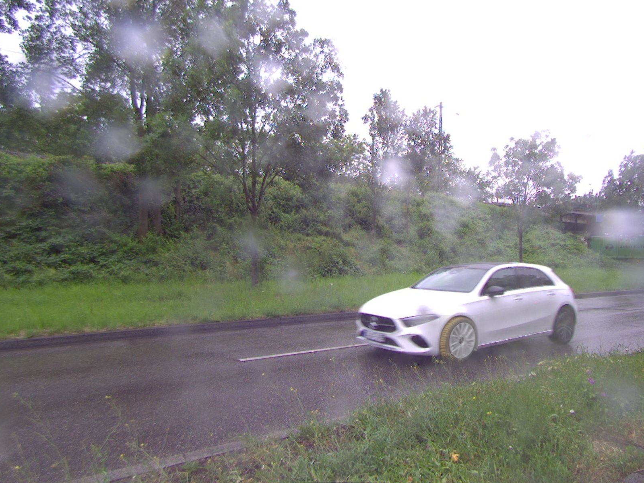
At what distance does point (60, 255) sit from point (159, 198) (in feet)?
13.5

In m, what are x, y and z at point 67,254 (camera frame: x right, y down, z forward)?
(-8.97, 0.43, 14.42)

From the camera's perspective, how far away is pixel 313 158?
39.6 feet

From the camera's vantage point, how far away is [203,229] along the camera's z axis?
19344 mm

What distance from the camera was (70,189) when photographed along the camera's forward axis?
61.9 ft

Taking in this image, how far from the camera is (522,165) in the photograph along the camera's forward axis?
62.1 feet

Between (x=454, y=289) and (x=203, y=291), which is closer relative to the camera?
(x=454, y=289)

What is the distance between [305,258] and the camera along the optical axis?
18.6m

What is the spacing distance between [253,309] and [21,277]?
27.2ft

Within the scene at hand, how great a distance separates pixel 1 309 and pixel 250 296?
585cm

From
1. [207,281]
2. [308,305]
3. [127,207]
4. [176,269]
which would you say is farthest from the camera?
[127,207]

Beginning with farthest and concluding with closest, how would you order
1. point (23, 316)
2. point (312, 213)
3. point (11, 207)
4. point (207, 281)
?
point (312, 213) → point (11, 207) → point (207, 281) → point (23, 316)

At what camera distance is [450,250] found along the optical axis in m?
22.9

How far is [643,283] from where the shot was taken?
1882cm

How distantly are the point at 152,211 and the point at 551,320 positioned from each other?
53.3 ft

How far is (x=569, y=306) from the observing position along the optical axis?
23.0ft

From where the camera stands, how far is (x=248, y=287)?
13.1 meters

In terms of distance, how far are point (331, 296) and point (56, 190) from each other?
45.7 ft

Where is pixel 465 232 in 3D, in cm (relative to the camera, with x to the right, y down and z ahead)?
(996, -60, 2697)

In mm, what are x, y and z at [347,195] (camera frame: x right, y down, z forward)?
(1615, -2823, 25381)

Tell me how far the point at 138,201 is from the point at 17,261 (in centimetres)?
520

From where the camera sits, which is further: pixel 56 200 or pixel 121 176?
pixel 121 176

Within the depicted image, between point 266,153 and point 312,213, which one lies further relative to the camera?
point 312,213
